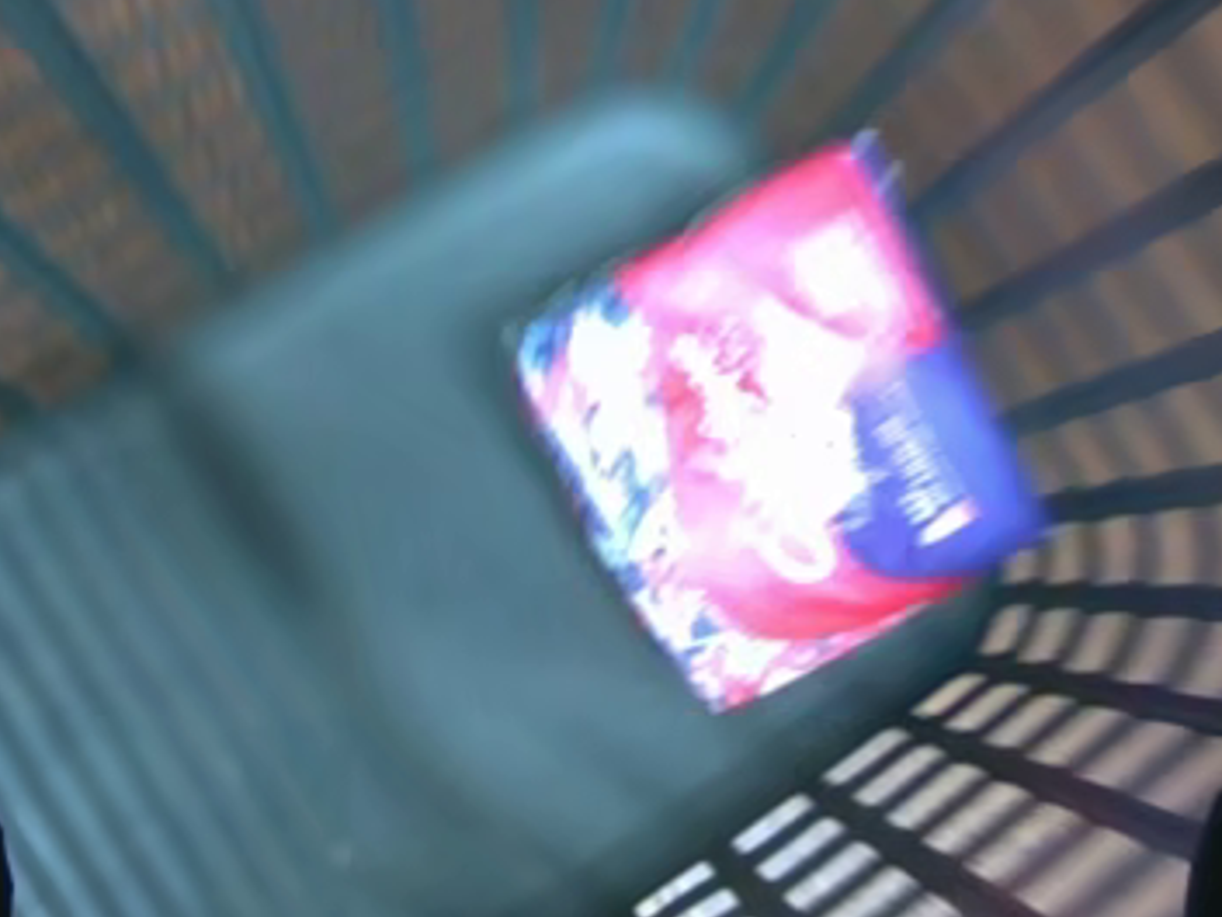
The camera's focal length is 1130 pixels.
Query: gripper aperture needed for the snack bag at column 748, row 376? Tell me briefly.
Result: I'd say 11.9 cm.
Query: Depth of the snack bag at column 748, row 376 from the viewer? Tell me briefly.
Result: I'd estimate 31.9 cm.
